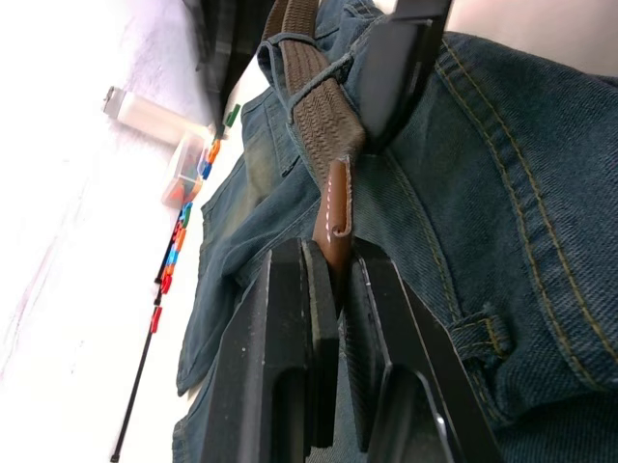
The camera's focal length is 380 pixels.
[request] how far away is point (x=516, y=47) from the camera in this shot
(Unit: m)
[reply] Maybe 0.159 meters.
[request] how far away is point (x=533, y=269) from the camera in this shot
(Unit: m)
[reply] Maybe 0.105 meters.
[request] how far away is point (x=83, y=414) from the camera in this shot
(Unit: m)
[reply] Maybe 0.528 meters.
